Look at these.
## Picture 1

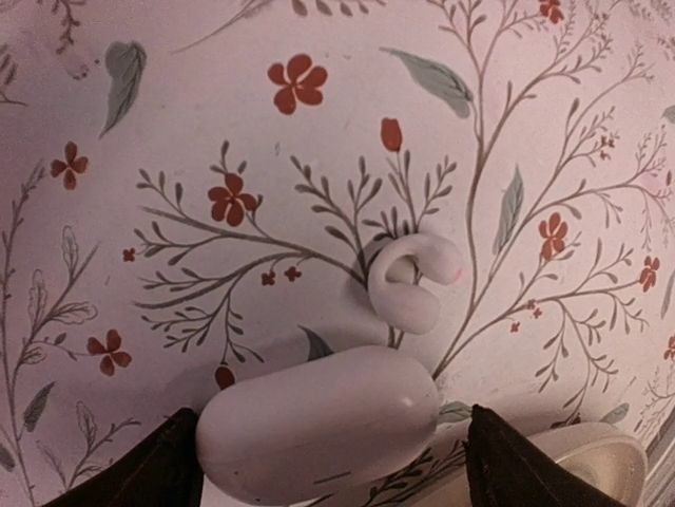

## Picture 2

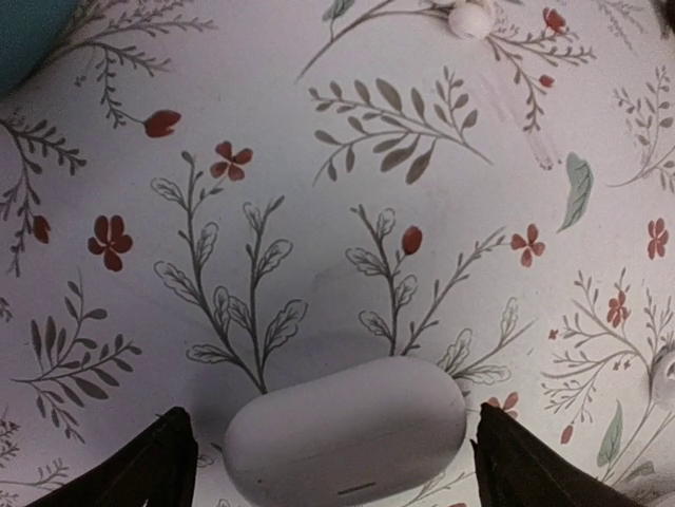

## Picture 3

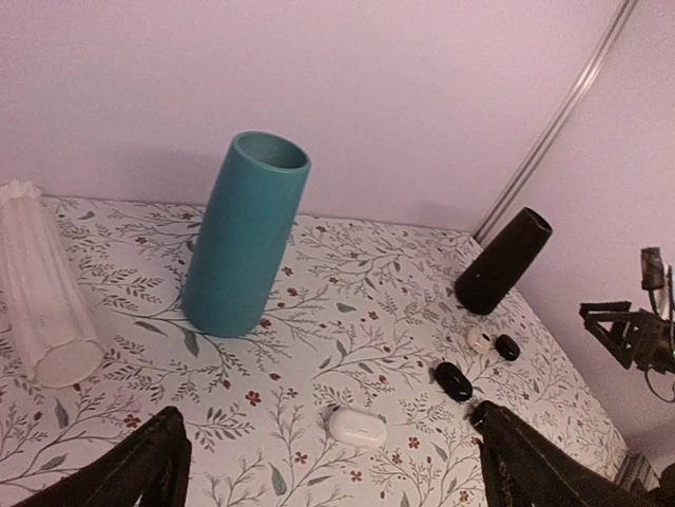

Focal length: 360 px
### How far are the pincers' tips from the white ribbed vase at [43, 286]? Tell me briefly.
Roughly 293 mm.

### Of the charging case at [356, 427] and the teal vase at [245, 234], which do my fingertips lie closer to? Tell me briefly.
Closer one's the teal vase.

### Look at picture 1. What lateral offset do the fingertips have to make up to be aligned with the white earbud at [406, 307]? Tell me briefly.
About 19 mm to the right, I think.

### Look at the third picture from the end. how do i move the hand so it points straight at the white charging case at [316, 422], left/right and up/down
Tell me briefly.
You'd go 4 mm to the left and 17 mm up.

